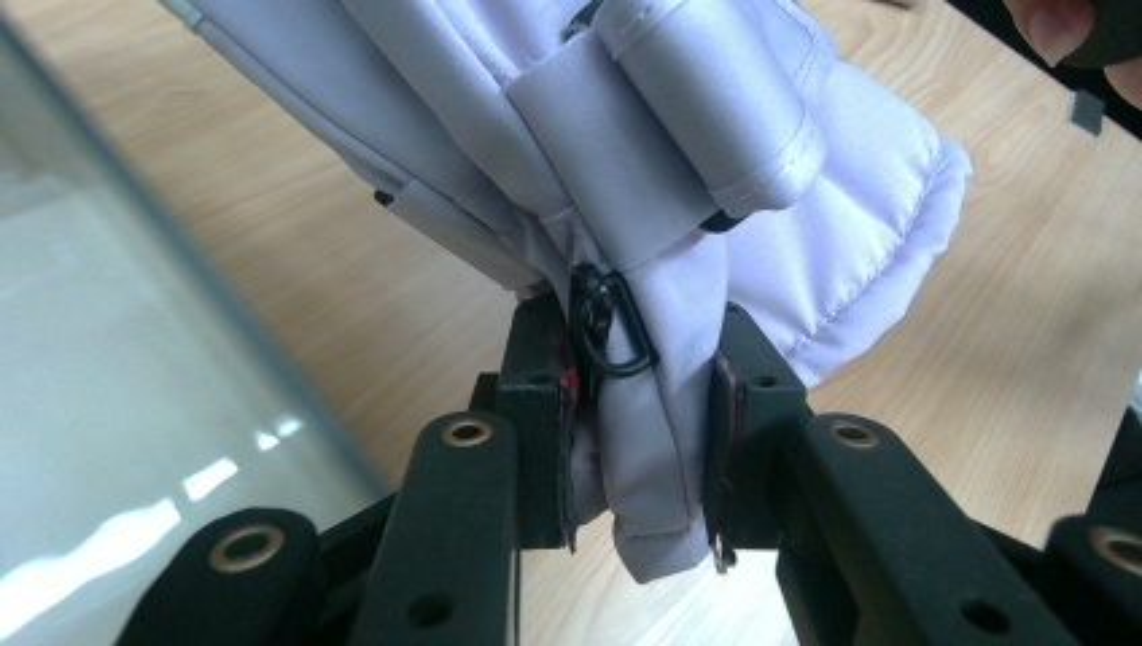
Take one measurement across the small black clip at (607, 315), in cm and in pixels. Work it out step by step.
Physical span ≈ 1.6 cm
Opposite edges: (600, 272), (619, 378)
Apparent span = √((619 - 600)² + (378 - 272)²) = 108 px
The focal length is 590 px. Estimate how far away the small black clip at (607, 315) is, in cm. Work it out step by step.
Distance = focal length · physical span / apparent span = 590 · 1.6 / 108 = 8.7 cm
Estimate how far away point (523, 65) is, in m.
0.08
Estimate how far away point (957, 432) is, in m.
0.26
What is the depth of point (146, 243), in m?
0.22
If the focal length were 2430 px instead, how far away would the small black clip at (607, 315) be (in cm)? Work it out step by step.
Distance = focal length · physical span / apparent span = 2430 · 1.6 / 108 = 36.0 cm
